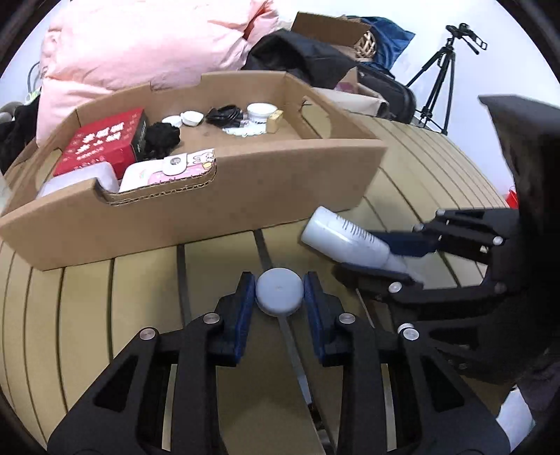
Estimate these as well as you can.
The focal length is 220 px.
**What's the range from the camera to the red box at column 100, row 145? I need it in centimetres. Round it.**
about 16 centimetres

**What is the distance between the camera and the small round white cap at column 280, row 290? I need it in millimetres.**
about 113 millimetres

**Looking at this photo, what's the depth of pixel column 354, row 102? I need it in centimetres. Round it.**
about 40 centimetres

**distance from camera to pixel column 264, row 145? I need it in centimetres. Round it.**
about 11 centimetres

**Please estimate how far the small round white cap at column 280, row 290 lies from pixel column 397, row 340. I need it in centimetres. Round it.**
about 7 centimetres

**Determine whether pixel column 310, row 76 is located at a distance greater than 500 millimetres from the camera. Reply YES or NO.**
NO

